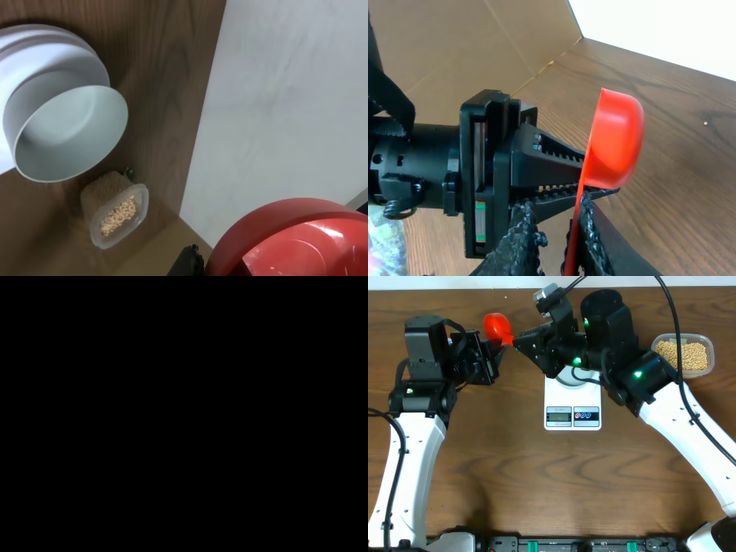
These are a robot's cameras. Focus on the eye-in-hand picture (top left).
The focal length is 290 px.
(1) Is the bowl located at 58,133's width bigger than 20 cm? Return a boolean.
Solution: false
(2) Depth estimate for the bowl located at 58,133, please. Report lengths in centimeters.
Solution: 32.5
